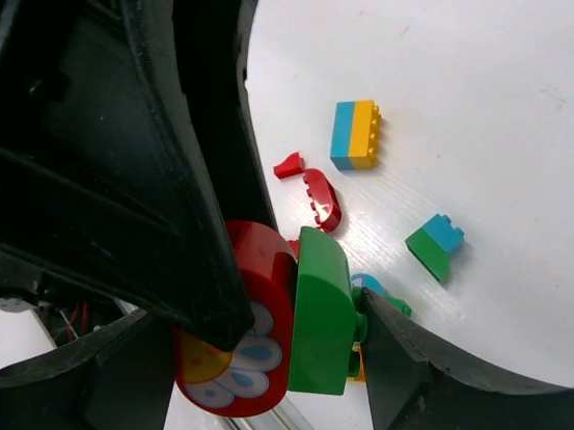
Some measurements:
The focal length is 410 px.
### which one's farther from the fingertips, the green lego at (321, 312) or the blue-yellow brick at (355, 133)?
the blue-yellow brick

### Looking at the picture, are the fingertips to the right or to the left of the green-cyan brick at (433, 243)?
left

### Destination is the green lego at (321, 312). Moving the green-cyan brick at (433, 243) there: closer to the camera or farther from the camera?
closer

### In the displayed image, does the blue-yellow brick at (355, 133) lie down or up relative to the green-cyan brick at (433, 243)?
up

